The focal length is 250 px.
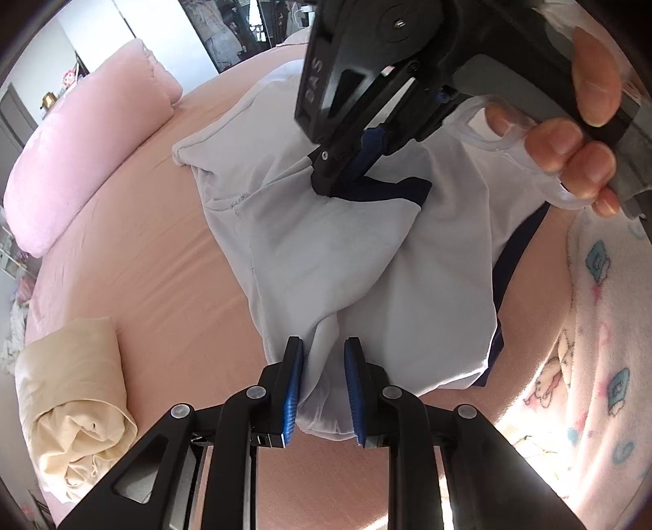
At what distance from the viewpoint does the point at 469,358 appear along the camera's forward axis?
0.098 m

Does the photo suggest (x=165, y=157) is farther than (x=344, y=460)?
Yes

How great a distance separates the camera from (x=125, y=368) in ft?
0.473

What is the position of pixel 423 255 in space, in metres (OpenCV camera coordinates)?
(0.052, -0.012, 0.123)

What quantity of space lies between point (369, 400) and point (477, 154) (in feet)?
0.573

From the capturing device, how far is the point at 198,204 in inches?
8.53

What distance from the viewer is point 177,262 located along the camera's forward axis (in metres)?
0.184

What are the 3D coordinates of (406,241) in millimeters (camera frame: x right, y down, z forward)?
(45, -20, 127)

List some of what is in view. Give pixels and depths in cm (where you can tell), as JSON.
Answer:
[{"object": "folded cream cloth", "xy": [75, 403]}, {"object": "pink printed blanket", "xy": [602, 326]}, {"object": "pink bed sheet", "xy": [155, 261], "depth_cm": 19.5}, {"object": "long pink pillow", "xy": [89, 150]}]

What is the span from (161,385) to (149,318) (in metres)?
0.058

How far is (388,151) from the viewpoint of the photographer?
0.411 ft

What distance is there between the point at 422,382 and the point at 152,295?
0.203 m

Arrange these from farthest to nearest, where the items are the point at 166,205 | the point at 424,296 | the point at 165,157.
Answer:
the point at 165,157 → the point at 166,205 → the point at 424,296

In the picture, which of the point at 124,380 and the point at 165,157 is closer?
the point at 124,380

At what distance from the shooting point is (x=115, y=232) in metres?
0.252

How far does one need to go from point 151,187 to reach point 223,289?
9.84 inches

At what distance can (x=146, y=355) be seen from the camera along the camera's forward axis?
14.6cm

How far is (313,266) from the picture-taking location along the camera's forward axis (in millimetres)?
129
